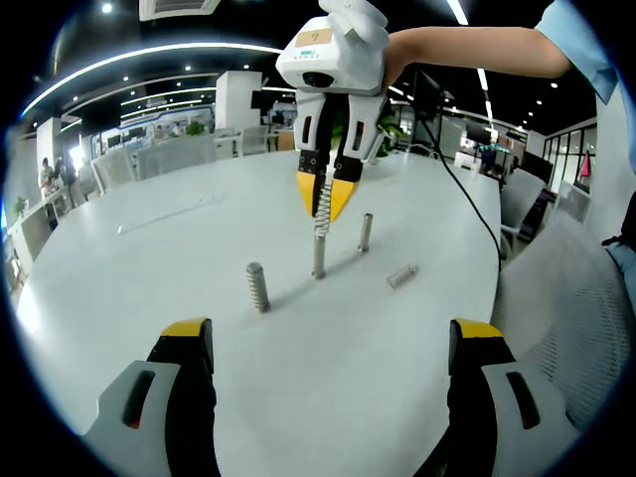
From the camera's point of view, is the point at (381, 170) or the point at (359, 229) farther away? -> point at (381, 170)
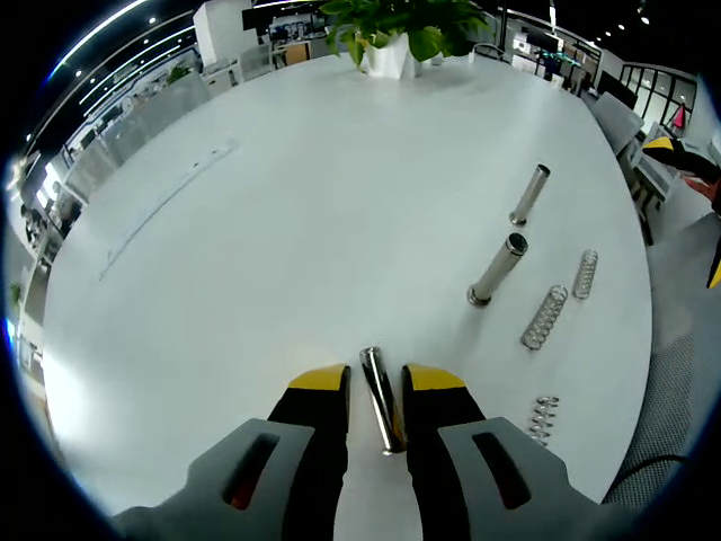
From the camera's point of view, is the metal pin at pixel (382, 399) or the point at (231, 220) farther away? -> point at (231, 220)
